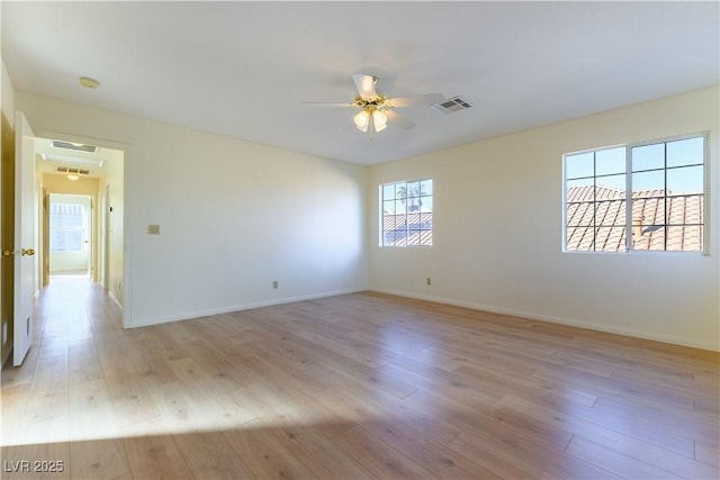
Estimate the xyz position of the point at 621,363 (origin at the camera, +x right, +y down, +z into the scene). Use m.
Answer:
(2.30, 1.09, 2.67)

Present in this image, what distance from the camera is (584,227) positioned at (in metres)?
3.83

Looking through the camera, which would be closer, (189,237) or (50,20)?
(50,20)

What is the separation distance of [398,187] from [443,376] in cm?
423

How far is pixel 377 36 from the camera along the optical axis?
2188mm

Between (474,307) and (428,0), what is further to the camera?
(474,307)

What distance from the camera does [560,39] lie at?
223 cm

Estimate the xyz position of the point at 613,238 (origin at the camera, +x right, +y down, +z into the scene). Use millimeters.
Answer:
(3021, -13, 3623)

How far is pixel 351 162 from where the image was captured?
607cm

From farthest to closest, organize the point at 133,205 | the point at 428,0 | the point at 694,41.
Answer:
the point at 133,205
the point at 694,41
the point at 428,0

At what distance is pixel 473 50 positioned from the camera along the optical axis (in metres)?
2.36

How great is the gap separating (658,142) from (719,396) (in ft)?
8.45

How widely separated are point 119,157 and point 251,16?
145 inches

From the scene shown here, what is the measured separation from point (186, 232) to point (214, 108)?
170cm

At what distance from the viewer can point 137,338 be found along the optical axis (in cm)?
329

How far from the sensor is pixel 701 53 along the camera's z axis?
95.3 inches

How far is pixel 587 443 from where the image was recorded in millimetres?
1644

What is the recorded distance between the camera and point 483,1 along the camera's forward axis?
6.12ft

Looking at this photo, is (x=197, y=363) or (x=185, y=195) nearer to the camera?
(x=197, y=363)

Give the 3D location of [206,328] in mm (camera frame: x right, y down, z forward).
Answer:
(-1855, 1074, 3676)

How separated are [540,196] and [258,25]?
3825 mm

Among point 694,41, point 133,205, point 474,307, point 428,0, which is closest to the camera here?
point 428,0

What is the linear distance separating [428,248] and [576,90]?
3056 mm
